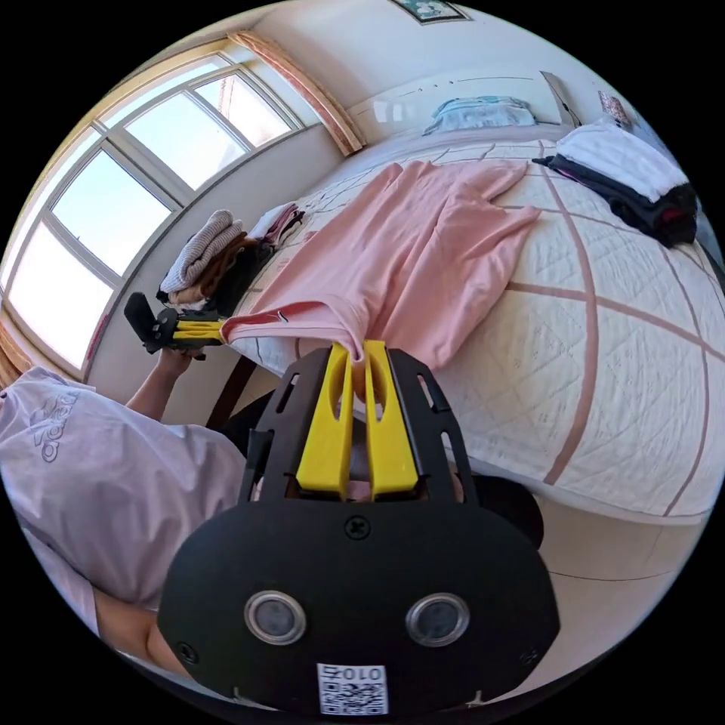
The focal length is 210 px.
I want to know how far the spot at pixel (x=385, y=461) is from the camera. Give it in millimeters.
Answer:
approximately 65 mm
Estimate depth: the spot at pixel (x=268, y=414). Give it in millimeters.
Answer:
approximately 78 mm
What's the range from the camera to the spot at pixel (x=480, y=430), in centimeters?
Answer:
approximately 18.2 cm
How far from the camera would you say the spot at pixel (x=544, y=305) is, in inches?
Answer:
approximately 6.7 in
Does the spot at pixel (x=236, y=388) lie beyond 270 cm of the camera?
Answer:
no
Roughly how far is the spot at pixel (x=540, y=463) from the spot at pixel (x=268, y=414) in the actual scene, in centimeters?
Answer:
approximately 23.1 cm
